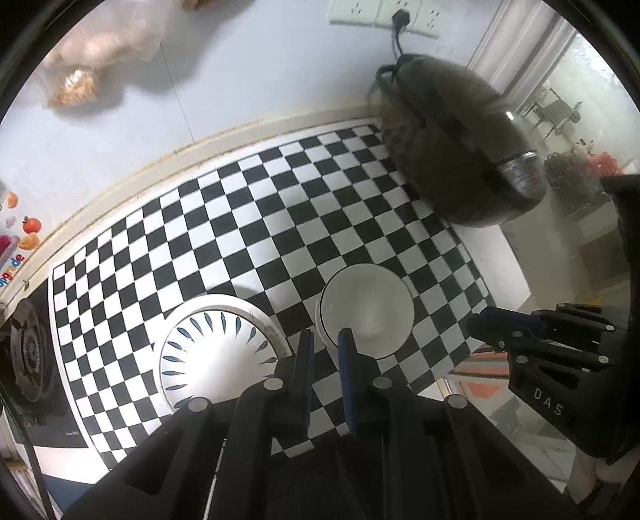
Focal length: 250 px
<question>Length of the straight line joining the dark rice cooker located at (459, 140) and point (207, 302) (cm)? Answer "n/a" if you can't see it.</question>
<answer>39.7</answer>
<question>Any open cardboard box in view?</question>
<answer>No.</answer>
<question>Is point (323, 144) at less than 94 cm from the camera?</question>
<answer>Yes.</answer>
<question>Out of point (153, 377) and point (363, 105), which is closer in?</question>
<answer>point (153, 377)</answer>
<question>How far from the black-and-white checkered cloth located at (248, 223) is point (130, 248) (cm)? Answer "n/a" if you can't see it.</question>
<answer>23.2</answer>
